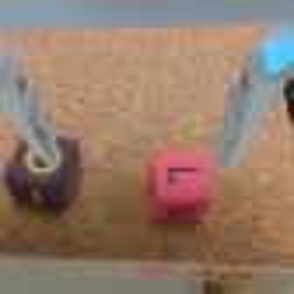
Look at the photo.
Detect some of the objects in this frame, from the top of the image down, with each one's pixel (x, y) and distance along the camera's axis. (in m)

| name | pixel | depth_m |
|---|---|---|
| purple letter cube | [26, 176] | 0.212 |
| pink letter cube | [180, 180] | 0.225 |

